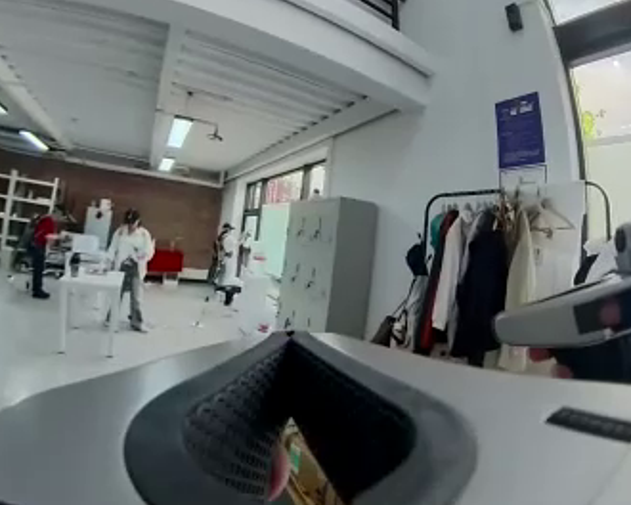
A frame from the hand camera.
**Question:** I'd like the distance from the camera to the point at x=299, y=52.
**Answer:** 1.58 m.

**Question:** How far does the point at x=314, y=81 sit from the point at x=100, y=144?
**Answer:** 4.64 m.

**Question:** Is distance camera to the point at x=385, y=52 smaller than 1 m? Answer yes or no.
**Answer:** No.

